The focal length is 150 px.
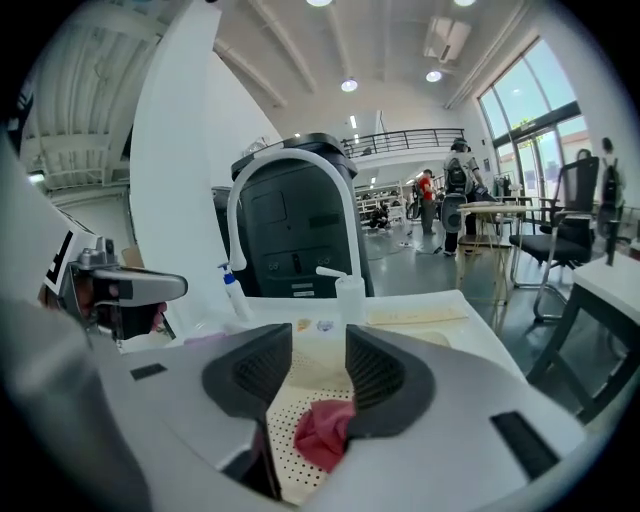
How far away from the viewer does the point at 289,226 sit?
594mm

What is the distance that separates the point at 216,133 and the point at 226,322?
211.5cm

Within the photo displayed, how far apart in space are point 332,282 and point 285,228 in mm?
294

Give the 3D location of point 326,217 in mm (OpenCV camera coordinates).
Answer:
(18, -135, 565)

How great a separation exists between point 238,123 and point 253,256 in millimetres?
2295

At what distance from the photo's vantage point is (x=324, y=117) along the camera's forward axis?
431.0 centimetres

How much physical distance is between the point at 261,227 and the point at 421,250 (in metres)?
2.428

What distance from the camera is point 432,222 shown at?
2.848 metres

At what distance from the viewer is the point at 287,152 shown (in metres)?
0.204

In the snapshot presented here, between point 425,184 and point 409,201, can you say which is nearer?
point 425,184

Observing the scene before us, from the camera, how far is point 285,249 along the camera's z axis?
621 millimetres

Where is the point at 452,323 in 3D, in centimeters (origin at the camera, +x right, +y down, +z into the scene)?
(25.0, 13.5, 21.9)

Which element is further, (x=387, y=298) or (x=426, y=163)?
(x=426, y=163)

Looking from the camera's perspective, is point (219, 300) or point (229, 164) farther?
point (229, 164)

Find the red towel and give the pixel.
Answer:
(323, 437)

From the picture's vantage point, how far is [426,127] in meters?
3.686

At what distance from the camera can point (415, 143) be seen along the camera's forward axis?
4001 mm

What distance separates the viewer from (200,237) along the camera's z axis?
16.22 inches
